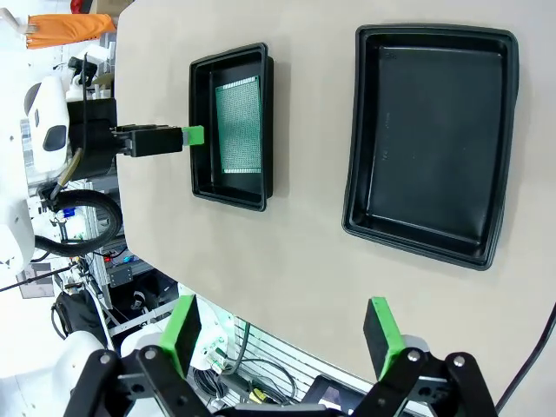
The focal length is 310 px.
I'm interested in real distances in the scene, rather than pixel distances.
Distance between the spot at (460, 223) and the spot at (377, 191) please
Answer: Around 84 mm.
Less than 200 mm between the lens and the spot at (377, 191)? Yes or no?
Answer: No.
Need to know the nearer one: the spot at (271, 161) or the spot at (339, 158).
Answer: The spot at (339, 158).
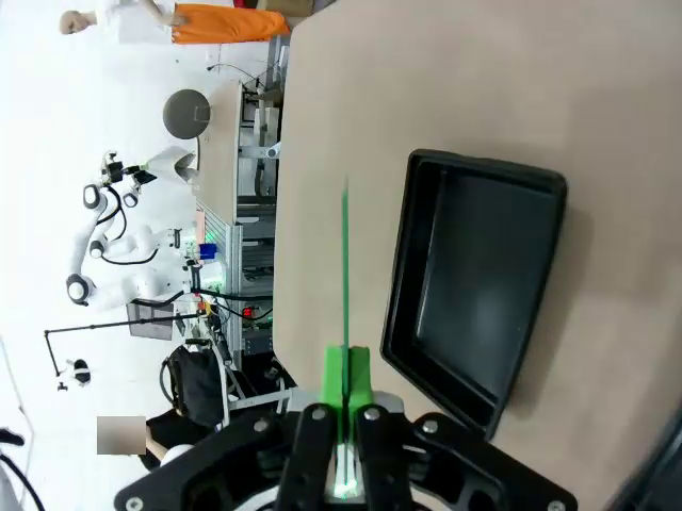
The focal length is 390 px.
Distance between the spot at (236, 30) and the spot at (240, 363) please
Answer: Around 2132 mm.
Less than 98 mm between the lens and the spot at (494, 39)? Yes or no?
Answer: No.
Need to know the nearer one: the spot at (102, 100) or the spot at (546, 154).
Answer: The spot at (546, 154).
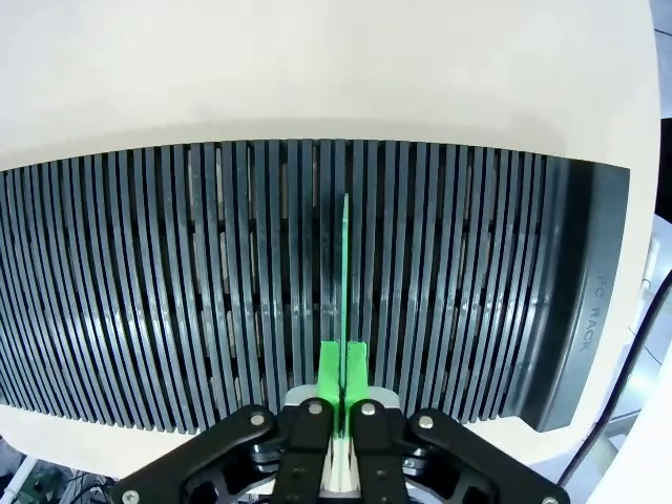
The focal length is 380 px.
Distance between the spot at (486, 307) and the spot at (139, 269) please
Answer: Around 198 mm.
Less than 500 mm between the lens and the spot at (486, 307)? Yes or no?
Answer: Yes.
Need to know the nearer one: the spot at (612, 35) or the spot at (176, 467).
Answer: The spot at (176, 467).
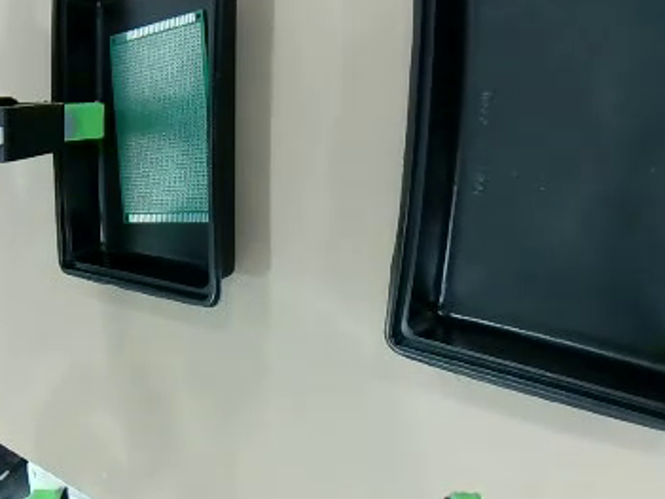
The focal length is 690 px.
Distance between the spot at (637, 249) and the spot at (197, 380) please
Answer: Around 264 mm.
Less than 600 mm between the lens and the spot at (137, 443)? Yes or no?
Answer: Yes.
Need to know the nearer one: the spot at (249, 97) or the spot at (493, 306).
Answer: The spot at (493, 306).
